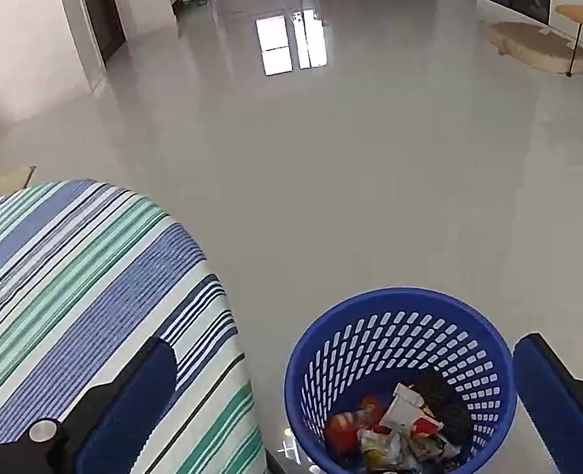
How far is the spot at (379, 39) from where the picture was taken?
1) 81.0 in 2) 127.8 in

1

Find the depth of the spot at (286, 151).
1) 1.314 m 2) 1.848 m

1

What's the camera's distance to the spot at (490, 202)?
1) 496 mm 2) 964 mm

2

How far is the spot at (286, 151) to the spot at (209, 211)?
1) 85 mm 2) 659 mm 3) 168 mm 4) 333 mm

4

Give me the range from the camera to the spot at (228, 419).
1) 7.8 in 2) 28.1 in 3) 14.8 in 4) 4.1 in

1

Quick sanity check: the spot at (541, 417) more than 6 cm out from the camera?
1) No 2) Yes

2

